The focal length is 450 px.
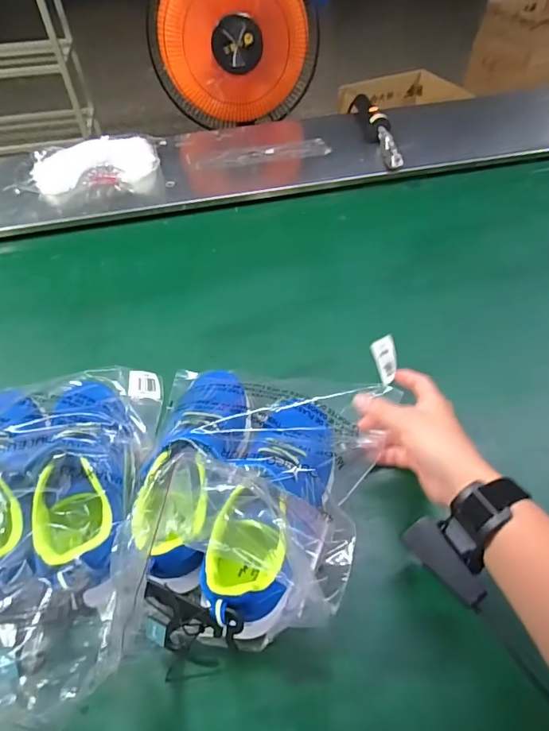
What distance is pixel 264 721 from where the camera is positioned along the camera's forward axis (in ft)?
1.13

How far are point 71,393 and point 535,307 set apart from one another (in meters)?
0.57

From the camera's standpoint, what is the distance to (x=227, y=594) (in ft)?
1.09

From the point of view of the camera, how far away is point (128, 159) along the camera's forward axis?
0.79m

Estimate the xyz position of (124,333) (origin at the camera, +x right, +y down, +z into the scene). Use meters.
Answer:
(-0.203, -0.044, 0.616)

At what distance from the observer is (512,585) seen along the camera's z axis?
31.6cm

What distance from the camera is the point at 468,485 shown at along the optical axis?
354 millimetres

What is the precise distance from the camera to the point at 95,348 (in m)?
0.59

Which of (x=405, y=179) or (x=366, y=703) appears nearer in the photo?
(x=366, y=703)

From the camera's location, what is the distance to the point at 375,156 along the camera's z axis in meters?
0.84

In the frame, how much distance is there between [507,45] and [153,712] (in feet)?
7.68

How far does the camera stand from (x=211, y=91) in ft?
2.82

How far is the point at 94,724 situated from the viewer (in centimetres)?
34.6

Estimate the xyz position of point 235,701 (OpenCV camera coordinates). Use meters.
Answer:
(-0.031, 0.262, 0.354)

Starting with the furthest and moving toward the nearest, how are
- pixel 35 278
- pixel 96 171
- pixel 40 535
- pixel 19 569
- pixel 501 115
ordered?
pixel 501 115, pixel 96 171, pixel 35 278, pixel 40 535, pixel 19 569

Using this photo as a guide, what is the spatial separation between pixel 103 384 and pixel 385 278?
394 millimetres

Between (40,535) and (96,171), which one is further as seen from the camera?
(96,171)

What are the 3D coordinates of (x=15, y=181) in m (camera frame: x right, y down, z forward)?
(-0.428, -0.304, 0.750)

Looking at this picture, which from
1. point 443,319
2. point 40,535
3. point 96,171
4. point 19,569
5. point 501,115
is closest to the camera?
point 19,569

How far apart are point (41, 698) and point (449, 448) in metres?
0.38

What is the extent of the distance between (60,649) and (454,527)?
33.7cm

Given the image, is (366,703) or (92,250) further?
(92,250)

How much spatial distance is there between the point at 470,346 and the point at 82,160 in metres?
0.70
